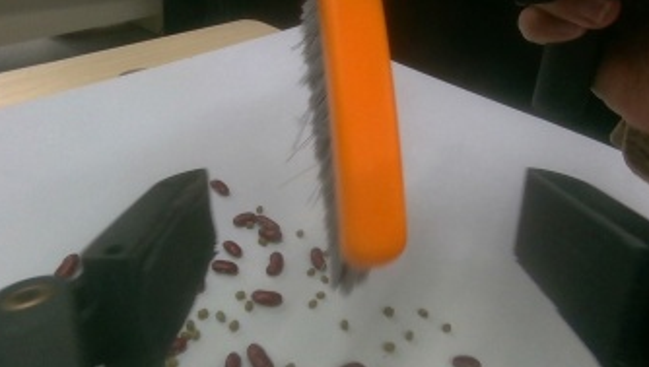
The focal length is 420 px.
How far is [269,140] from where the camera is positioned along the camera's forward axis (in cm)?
35.2

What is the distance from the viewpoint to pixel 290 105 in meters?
0.402

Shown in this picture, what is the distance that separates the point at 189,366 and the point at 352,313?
0.087 m

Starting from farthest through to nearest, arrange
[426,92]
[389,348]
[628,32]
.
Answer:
1. [426,92]
2. [389,348]
3. [628,32]

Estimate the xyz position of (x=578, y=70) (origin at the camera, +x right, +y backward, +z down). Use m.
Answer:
(0.113, -0.184, -0.050)

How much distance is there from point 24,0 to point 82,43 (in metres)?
0.223

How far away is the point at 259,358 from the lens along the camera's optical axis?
201 mm

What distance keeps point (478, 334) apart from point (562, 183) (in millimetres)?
177

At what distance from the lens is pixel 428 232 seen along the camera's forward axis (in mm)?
296

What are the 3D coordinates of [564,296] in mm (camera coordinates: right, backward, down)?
(45, -80, 21)

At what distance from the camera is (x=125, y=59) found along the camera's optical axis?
465 mm

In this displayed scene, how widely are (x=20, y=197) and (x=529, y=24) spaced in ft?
0.979

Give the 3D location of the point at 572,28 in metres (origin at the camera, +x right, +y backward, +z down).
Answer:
(0.101, -0.168, -0.063)

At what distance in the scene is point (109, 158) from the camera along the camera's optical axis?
0.301 meters

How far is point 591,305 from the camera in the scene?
73 mm

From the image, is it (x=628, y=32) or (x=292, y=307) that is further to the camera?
(x=292, y=307)

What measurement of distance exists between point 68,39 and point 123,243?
63.77 inches

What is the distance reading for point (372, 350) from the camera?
218 mm

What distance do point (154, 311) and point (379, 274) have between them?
0.663 ft

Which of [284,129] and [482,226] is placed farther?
[284,129]

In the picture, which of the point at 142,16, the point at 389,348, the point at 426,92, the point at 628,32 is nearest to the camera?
the point at 628,32

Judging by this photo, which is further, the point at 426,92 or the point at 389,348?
the point at 426,92

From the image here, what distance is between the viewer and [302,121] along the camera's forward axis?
0.384m
